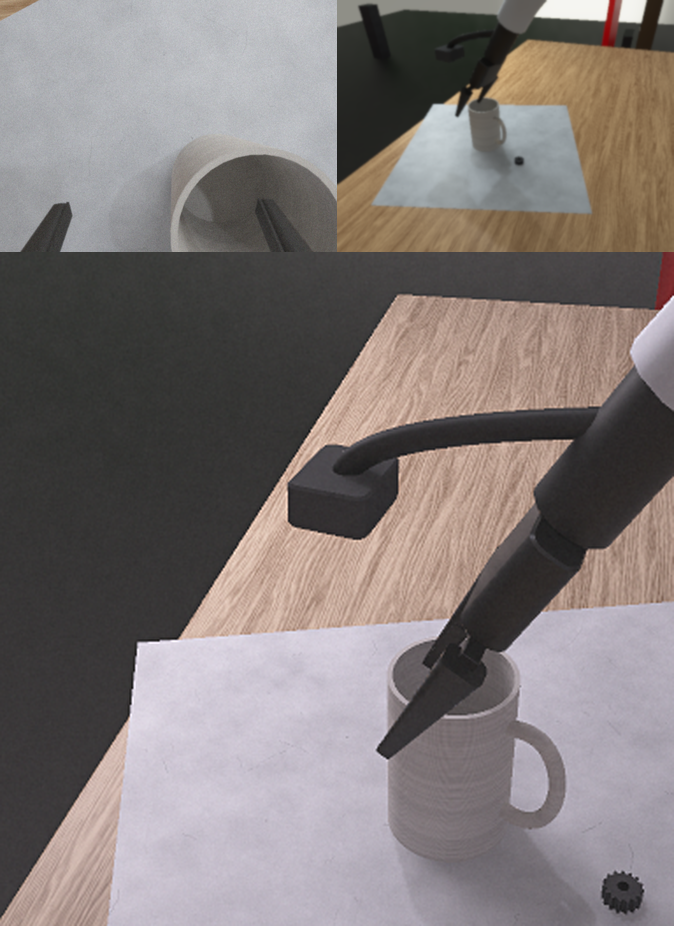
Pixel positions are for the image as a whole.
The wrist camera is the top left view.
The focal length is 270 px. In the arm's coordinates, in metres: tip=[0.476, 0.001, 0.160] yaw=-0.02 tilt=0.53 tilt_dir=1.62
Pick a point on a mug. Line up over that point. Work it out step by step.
Mug: pixel (231, 204)
Going straight down, the gripper lands at: (168, 161)
Error right in the image: about 0.051 m
Error up in the image: about -0.035 m
Image right, in the arm's axes = (cos(yaw), sin(yaw)) = (cos(-0.02), sin(-0.02)) = (1.000, -0.020)
Image up, in the arm's axes = (-sin(yaw), cos(yaw)) = (0.020, 1.000)
Move = error right * image right + error up * image up = 0.051 * (1.000, -0.020) + (-0.035) * (0.020, 1.000) = (0.050, -0.036) m
Goal = tip + move = (0.476, 0.001) + (0.050, -0.036) = (0.526, -0.035) m
Length of the move = sqrt(0.050^2 + (-0.036)^2) = 0.062 m
Lined up already (within 0.02 m)? 0.062 >= 0.02, so no
